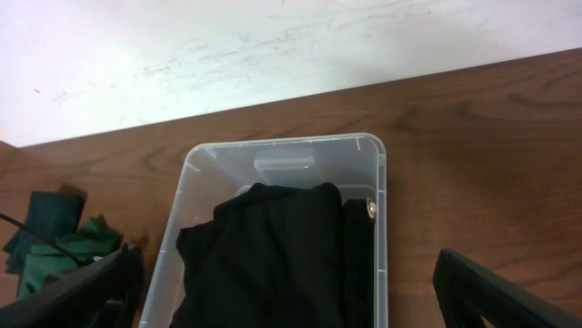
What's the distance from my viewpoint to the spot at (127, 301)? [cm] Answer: 8.6
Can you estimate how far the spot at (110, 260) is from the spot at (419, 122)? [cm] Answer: 48.1
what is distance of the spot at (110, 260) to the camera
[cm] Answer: 7.9
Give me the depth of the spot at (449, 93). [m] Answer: 0.476
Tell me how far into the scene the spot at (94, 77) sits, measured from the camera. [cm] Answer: 56.3
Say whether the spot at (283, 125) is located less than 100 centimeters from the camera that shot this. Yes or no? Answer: yes
